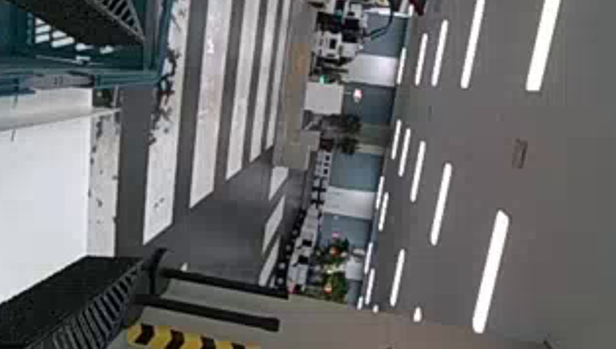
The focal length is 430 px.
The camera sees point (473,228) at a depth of 16.1 feet.
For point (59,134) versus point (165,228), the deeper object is point (165,228).
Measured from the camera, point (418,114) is 31.2 feet away.
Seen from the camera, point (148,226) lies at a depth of 8.5 feet.
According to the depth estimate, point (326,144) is 43.2 feet from the camera.
